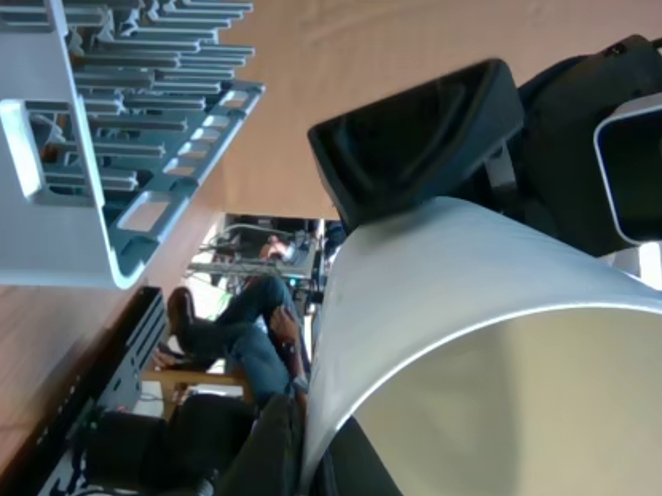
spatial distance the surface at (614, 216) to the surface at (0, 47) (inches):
11
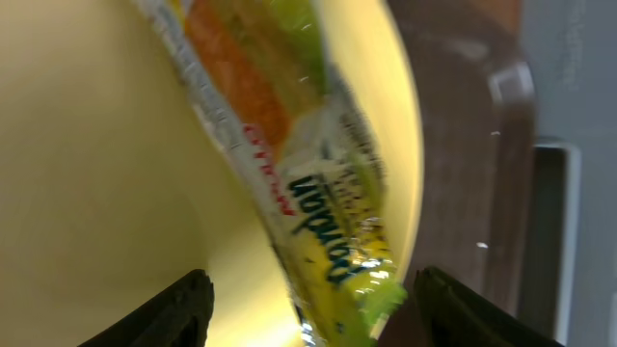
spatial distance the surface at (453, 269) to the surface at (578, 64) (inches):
5
